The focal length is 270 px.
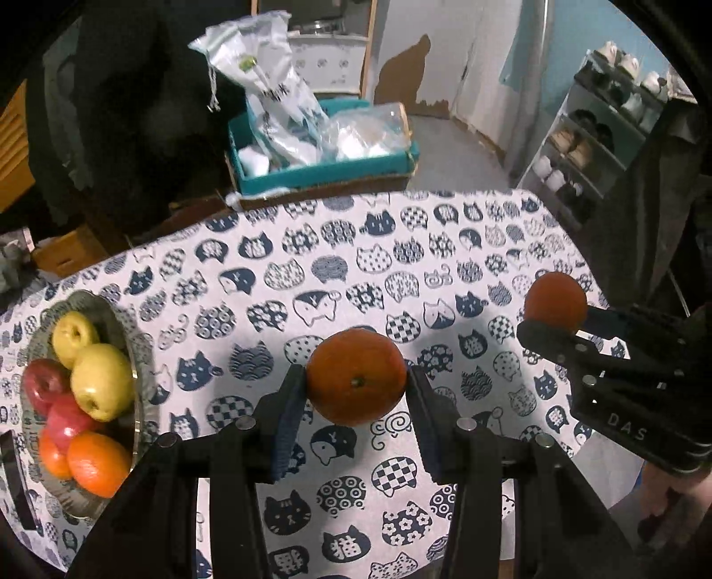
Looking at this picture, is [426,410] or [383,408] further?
[383,408]

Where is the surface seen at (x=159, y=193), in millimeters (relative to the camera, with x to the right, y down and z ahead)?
(-494, -271, 523)

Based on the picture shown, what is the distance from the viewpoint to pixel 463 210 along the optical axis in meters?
0.36

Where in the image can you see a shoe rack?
(592,134)

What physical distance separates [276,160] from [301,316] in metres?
0.35

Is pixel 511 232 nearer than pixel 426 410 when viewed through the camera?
No

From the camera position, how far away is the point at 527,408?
0.775 feet

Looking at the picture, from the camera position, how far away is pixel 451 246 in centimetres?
34.4

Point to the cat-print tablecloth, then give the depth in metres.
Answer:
(356,276), 0.300 metres

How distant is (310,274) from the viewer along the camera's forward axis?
28.9 cm

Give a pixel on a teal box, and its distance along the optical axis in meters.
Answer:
(329, 172), 0.432 meters

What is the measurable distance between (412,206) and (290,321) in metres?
0.22

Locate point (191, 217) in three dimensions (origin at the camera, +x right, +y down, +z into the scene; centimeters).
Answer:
(-43.7, -22.3, 61.5)

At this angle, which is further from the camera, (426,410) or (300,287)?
(300,287)

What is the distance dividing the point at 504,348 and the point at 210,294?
0.33 metres

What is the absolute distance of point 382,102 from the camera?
1.34 m

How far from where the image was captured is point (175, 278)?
247 mm

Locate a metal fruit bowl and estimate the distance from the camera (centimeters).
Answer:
(138, 401), 15.5 centimeters

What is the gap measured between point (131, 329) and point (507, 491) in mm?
410

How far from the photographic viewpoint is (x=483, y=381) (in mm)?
261

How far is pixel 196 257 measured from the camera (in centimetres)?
25.7
